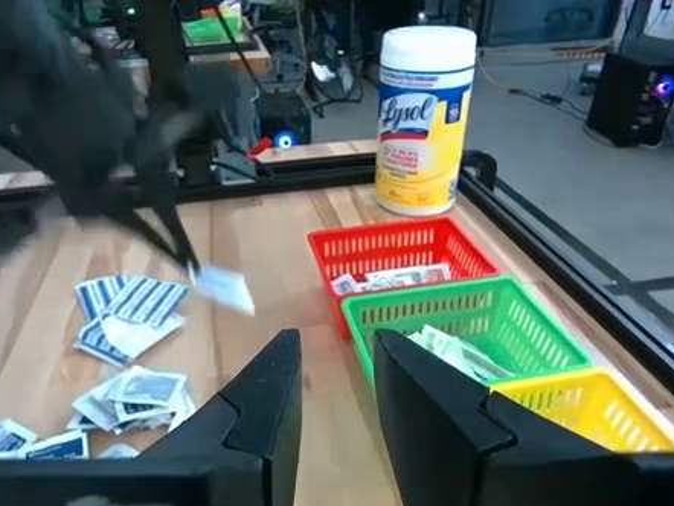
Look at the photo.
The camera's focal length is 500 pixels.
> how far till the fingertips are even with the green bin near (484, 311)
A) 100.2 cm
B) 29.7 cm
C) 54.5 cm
B)
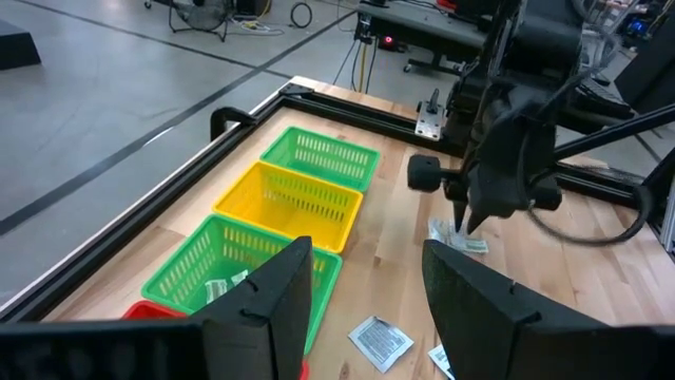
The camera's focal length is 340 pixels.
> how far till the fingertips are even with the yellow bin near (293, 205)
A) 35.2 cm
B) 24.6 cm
A)
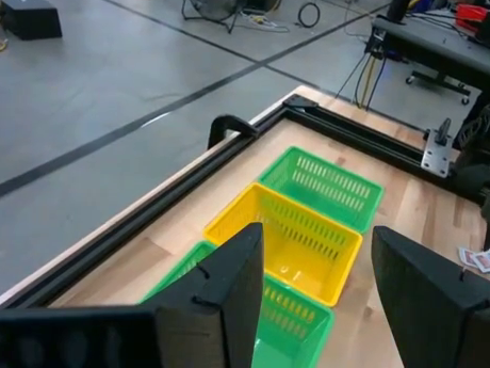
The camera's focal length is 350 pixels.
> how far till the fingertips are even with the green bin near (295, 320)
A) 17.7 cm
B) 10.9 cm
A)
